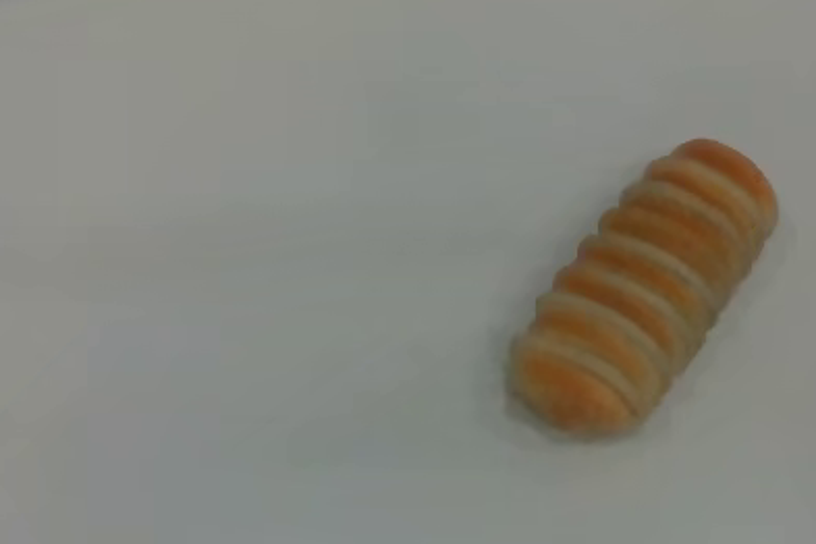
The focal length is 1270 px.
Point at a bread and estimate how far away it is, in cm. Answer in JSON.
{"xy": [626, 312], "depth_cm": 50.2}
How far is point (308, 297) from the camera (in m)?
0.551
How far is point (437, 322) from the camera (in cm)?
54.7
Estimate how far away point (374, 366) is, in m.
0.537
